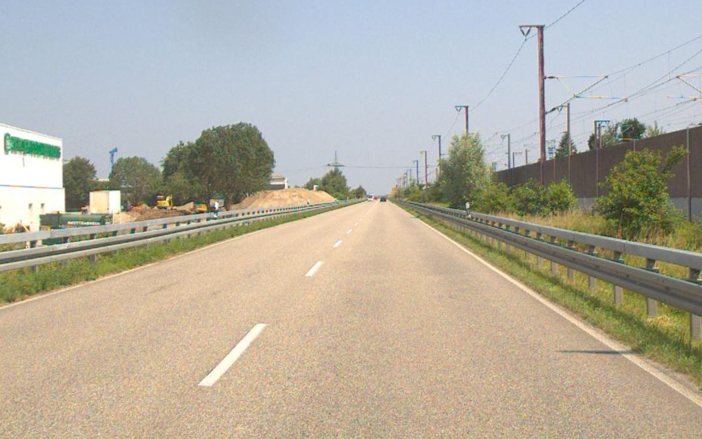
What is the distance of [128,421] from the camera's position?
727cm

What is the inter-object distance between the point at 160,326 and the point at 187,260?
534 inches

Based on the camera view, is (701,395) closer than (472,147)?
Yes

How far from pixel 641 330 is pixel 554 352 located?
1.37 m

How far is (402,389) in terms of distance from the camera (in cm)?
846

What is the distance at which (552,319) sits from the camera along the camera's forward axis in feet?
43.8

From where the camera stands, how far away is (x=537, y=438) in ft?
22.3

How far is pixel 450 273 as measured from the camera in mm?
21262

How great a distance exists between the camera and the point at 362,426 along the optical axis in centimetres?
713

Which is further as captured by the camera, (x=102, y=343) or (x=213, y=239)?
(x=213, y=239)

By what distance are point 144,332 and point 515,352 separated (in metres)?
4.32

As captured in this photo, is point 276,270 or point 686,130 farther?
point 686,130

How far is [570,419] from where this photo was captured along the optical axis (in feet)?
24.3

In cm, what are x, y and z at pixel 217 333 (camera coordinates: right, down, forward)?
(-149, 122, 1191)

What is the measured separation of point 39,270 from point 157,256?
617 centimetres

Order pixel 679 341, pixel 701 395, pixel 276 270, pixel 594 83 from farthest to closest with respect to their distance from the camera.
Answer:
pixel 594 83
pixel 276 270
pixel 679 341
pixel 701 395

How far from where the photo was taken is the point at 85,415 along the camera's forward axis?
7.49m

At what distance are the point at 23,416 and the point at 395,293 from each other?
9789 millimetres

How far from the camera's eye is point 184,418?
7378 mm

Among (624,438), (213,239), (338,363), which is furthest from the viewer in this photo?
(213,239)

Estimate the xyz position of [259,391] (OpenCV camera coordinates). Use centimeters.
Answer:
(-72, 129, 832)

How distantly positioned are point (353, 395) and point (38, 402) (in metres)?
2.36

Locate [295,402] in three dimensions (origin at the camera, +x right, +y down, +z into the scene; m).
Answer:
(-0.41, 1.31, 7.97)
